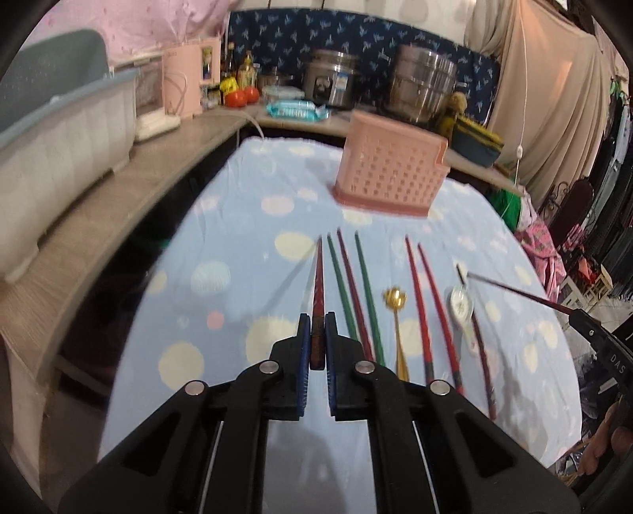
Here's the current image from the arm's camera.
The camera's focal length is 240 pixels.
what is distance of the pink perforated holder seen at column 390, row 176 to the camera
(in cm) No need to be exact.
36 cm
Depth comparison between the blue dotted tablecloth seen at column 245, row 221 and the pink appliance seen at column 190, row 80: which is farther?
The pink appliance
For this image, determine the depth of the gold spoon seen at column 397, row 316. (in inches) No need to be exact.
10 in
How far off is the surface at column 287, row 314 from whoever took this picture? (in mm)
240 mm
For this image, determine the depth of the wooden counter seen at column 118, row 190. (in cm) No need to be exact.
27 cm
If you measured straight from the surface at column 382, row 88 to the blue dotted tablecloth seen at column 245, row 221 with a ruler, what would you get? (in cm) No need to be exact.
119 cm
